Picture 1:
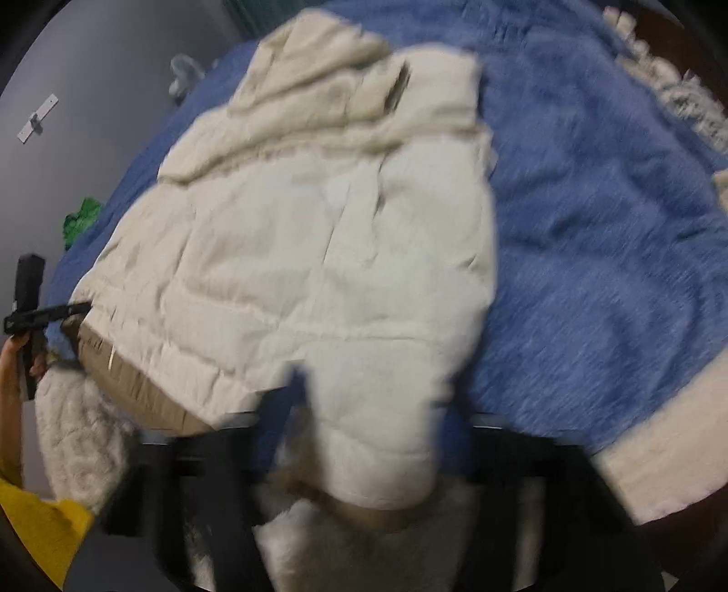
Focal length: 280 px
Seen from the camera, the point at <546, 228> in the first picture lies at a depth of 7.0 inches.
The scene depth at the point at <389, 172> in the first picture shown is 7.1 inches.
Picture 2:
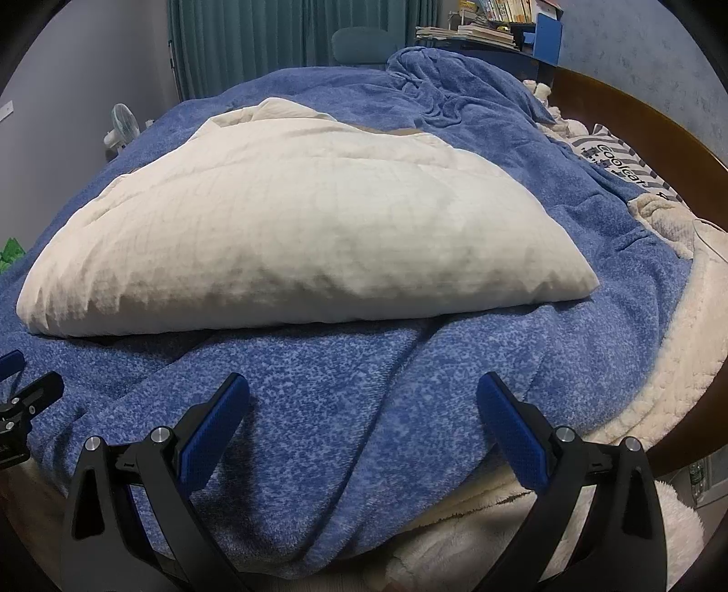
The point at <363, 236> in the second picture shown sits 5.3 inches from the camera.
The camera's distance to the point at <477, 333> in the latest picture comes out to 5.4 inches.
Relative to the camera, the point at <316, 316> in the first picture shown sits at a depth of 5.4 inches.
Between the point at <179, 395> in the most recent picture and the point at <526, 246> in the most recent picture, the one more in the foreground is the point at <179, 395> in the most recent picture.
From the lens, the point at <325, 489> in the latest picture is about 3.7 inches away.
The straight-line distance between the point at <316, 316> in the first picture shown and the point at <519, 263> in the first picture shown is 4.9 inches.
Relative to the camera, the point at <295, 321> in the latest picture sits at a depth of 5.7 inches.
